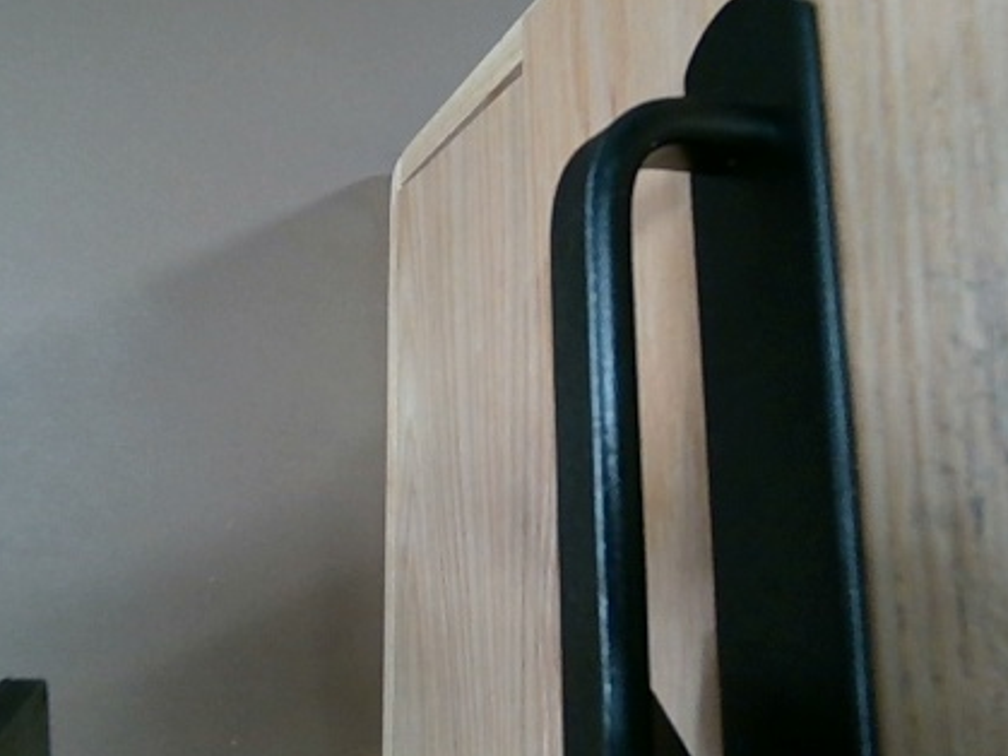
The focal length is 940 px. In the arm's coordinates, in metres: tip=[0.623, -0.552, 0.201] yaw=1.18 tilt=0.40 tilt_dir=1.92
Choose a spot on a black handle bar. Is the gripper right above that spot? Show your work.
Black handle bar: at (595, 487)
Where the gripper would land: (192, 542)
Error right in the picture ≈ 0.020 m
Error up in the picture ≈ 0.030 m
Picture right, in the arm's axes = (cos(yaw), sin(yaw)) = (cos(1.18), sin(1.18)) = (0.381, 0.925)
Picture up, in the arm's axes = (-sin(yaw), cos(yaw)) = (-0.925, 0.381)
Move = error right × picture right + error up × picture up = 0.020 × (0.381, 0.925) + 0.030 × (-0.925, 0.381) = (-0.020, 0.030) m
Target = tip + move = (0.623, -0.552) + (-0.020, 0.030) = (0.603, -0.522) m
Distance to move = √((-0.020)² + 0.030²) = 0.036 m
Lined up (within 0.02 m)? 0.036 ≥ 0.02, so no
